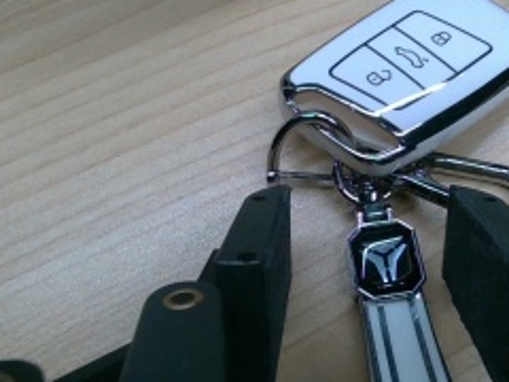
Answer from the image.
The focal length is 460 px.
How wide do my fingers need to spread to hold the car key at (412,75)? 3.8cm
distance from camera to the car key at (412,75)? 11.2cm
